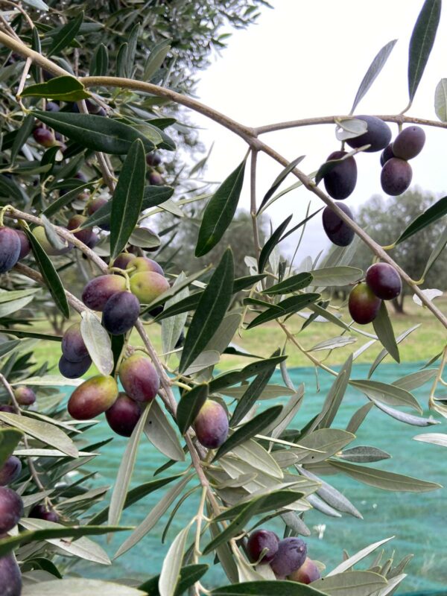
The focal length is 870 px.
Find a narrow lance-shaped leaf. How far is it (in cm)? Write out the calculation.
Location: (208, 311)
Edge pixels: (182, 371), (231, 252)
Span in the image = sqrt((231 - 182)^2 + (371 - 252)^2) = 129 px
Real span: about 5.2 cm
Depth = focal length * real span / span in the image = 870 * 5.2 / 129 = 35.1 cm
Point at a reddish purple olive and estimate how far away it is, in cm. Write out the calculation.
Location: (92, 397)
Edge pixels: (70, 414), (115, 381)
Span in the image = sqrt((115 - 70)^2 + (414 - 381)^2) = 56 px
Real span: about 2.3 cm
Depth = focal length * real span / span in the image = 870 * 2.3 / 56 = 35.7 cm
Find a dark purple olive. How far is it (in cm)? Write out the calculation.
Location: (340, 176)
Edge pixels: (337, 200), (344, 151)
Span in the image = sqrt((344 - 337)^2 + (200 - 151)^2) = 49 px
Real span: about 2.3 cm
Depth = focal length * real span / span in the image = 870 * 2.3 / 49 = 40.8 cm
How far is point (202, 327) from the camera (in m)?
0.361
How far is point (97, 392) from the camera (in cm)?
35.4
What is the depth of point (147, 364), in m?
0.352
